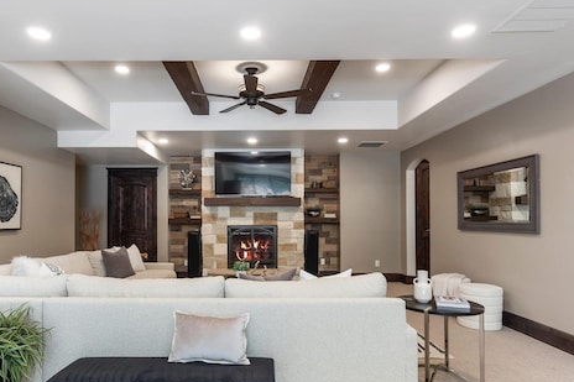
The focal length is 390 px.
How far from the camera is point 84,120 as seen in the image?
187 inches

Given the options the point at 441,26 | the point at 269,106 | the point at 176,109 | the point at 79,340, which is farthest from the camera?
the point at 176,109

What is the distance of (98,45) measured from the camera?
2.84m

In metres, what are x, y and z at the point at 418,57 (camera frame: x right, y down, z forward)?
(1.04, -1.07, 3.34)

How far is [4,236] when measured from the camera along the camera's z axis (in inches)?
162

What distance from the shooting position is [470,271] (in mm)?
5238

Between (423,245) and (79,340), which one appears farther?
(423,245)

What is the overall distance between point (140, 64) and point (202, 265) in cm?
386

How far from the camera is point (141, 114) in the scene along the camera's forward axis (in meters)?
5.35

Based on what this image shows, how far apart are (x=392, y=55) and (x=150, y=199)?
5.96 m

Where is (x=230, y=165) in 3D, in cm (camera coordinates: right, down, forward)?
(-102, -45, 686)

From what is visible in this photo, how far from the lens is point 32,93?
3725 mm

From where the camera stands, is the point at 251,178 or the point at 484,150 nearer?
the point at 484,150

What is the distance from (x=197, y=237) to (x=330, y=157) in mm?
3061

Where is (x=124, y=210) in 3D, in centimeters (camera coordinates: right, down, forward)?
(-340, 41, 777)

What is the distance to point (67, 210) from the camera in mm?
5572

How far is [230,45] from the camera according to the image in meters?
2.94

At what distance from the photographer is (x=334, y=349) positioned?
223 centimetres

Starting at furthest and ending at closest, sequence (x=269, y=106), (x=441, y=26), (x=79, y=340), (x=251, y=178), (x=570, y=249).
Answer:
(x=251, y=178), (x=269, y=106), (x=570, y=249), (x=441, y=26), (x=79, y=340)

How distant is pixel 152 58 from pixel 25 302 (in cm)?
204

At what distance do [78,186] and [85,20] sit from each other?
6.15 metres

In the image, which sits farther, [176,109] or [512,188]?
[176,109]

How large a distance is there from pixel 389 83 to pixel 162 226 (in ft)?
17.0
